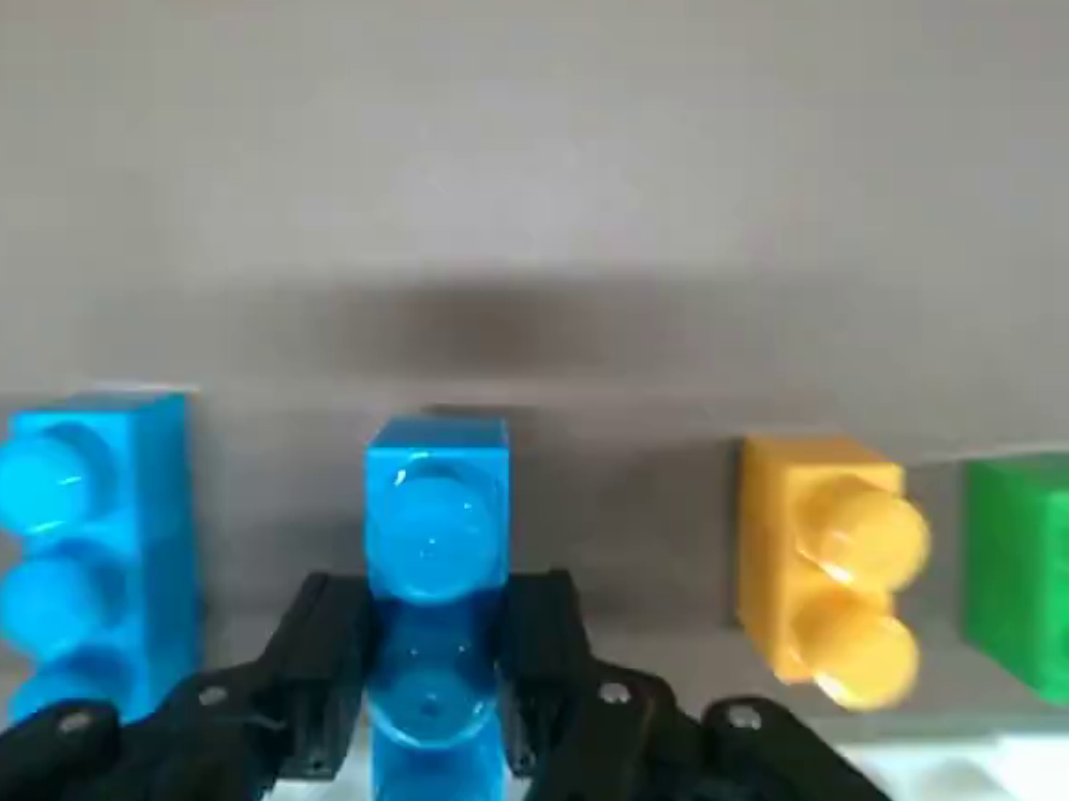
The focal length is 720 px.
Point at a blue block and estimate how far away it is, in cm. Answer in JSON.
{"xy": [87, 479], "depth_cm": 17.7}
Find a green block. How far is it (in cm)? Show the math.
Location: (1018, 494)
Edges: (1016, 459), (1016, 674)
Size in the image = 674 - 459 = 215 px
Actual size ≈ 6.4 cm
Depth = focal length × actual size / size in the image = 720 × 6.4 / 215 = 21.4 cm
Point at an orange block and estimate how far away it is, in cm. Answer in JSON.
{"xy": [834, 538], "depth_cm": 17.6}
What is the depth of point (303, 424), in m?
0.23
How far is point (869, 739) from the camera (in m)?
0.23
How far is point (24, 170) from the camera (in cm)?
21.6
